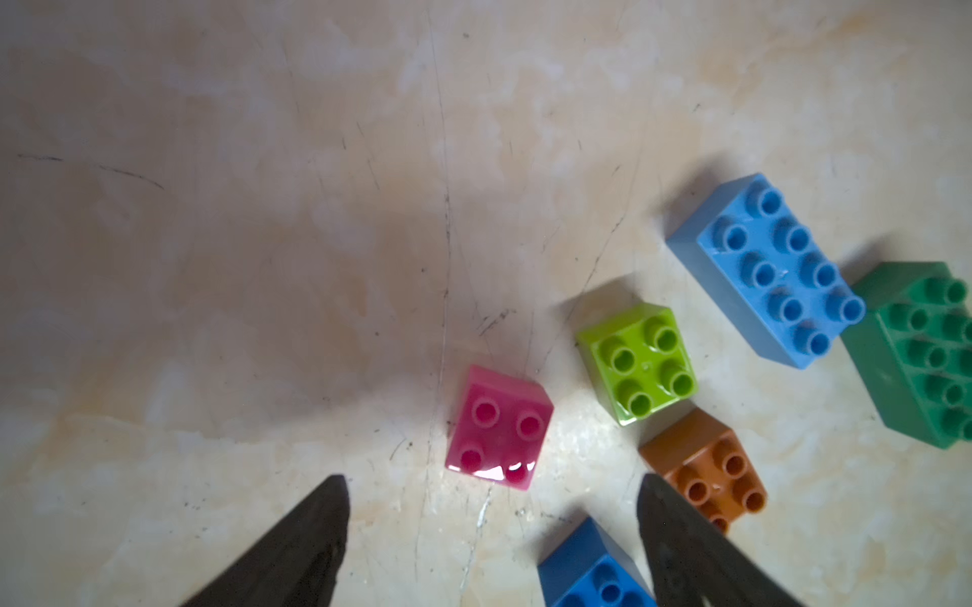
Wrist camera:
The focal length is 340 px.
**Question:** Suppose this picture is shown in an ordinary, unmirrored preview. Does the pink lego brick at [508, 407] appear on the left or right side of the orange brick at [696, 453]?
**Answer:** Left

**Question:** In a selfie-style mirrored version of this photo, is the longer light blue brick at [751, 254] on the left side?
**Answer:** Yes

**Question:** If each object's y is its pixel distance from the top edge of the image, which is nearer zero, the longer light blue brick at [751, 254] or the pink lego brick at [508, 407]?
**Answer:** The longer light blue brick

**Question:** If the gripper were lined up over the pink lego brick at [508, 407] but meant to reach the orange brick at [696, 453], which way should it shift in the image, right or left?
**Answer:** Right

